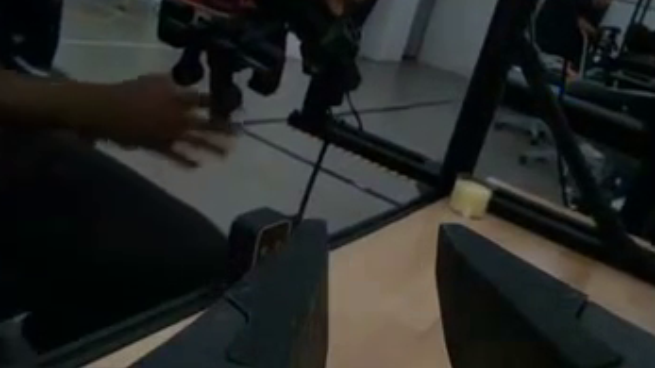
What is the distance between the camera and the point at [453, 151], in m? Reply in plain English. The depth of the point at [453, 151] is 0.81m.
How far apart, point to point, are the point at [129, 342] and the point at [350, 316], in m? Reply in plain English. The distance from the point at [129, 342] to the point at [350, 316] is 0.17m.
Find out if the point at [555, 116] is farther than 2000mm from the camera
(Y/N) N
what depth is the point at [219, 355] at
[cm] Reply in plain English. The camera sees the point at [219, 355] at a depth of 6cm.
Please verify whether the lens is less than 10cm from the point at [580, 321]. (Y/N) Y
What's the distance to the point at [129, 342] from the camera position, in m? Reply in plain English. The estimated depth of the point at [129, 342] from the camera is 0.36m.
